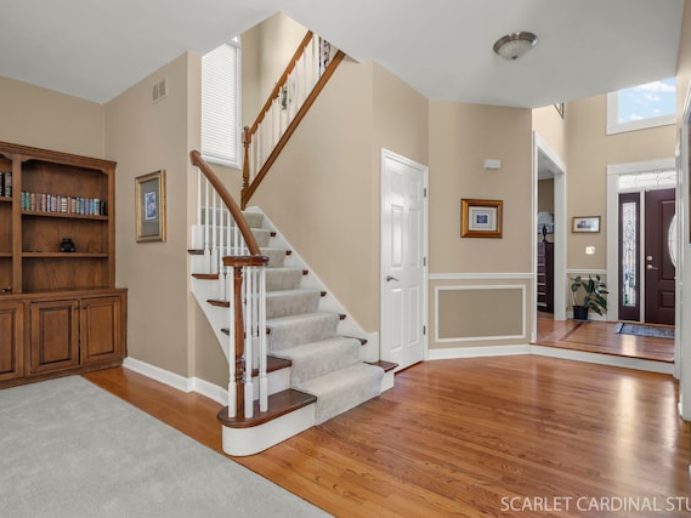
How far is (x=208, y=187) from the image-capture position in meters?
3.45

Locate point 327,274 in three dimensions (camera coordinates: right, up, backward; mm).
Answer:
(-172, -154, -3849)

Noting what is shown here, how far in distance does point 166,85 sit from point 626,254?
22.4ft

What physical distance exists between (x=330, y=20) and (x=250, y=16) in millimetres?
592

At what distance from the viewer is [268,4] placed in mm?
2770

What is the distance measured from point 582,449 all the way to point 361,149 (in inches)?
110

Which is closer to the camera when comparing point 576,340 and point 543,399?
point 543,399

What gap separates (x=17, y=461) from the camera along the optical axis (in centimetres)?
229

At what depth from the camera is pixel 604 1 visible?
2.66 m

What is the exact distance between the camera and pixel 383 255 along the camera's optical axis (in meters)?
3.66

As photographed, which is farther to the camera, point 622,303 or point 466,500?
point 622,303

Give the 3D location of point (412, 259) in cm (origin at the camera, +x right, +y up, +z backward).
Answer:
(71, 0, -415)

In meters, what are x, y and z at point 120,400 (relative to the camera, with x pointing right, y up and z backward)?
(-1.78, -1.13, -3.20)

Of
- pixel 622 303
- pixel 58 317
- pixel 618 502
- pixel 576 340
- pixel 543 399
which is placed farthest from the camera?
pixel 622 303

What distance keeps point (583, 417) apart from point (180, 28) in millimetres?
4205

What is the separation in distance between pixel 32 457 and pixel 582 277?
7239 millimetres

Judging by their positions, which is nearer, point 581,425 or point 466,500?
point 466,500

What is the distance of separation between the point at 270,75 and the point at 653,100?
591 cm

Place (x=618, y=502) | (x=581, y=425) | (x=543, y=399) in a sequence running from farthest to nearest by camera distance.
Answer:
1. (x=543, y=399)
2. (x=581, y=425)
3. (x=618, y=502)

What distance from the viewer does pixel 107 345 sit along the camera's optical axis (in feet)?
13.5

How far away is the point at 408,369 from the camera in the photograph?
4.02 metres

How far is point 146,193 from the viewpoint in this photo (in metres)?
3.93

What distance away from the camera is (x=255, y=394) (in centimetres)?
268
